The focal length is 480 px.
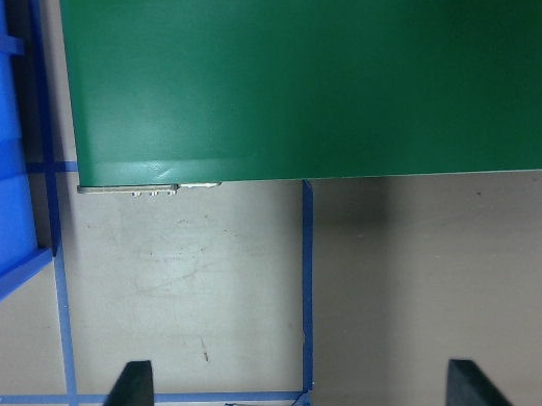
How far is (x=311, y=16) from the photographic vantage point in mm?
357

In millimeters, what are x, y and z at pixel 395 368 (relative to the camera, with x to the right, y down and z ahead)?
(125, 166, 488)

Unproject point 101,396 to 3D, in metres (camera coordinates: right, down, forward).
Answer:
(-0.173, 0.196, 0.492)

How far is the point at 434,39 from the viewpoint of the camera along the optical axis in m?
0.361

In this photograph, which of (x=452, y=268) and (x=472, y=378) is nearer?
(x=472, y=378)

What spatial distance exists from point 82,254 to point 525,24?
0.427 m

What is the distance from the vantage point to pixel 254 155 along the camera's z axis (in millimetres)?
376

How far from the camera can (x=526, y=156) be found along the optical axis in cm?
37.6

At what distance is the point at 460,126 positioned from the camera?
1.222 feet

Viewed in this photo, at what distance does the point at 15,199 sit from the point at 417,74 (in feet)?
1.153

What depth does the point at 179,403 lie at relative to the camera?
494mm

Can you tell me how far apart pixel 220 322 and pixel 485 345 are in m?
0.265

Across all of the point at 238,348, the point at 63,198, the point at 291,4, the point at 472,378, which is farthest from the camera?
the point at 238,348

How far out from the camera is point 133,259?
1.522ft

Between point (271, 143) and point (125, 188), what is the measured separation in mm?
121

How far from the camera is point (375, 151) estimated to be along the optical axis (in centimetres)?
37.6

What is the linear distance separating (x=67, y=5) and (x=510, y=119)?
0.345 metres

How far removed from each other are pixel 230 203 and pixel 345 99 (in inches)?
5.93

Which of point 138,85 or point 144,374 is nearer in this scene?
point 144,374

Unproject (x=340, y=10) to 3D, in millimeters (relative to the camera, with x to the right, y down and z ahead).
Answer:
(52, -143, 357)

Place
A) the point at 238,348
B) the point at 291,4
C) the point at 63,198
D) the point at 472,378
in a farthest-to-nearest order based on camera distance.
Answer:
the point at 238,348 → the point at 63,198 → the point at 291,4 → the point at 472,378

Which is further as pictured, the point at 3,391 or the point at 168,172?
the point at 3,391

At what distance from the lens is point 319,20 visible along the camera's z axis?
0.358 m
